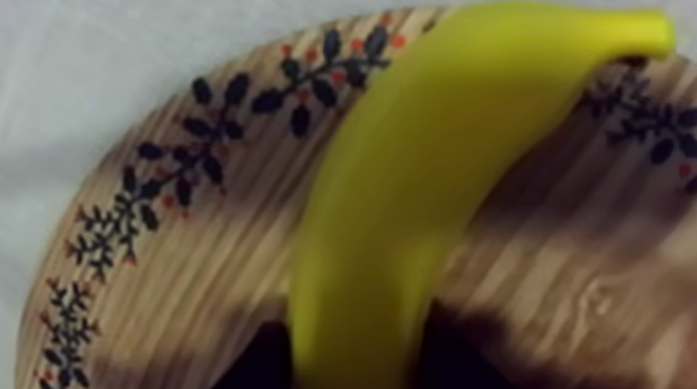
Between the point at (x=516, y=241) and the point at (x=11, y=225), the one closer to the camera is the point at (x=516, y=241).
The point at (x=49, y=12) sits 18.4 cm from the camera.
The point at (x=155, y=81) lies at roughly 17.6 cm from the camera.
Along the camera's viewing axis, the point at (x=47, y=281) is 17.6 cm out.
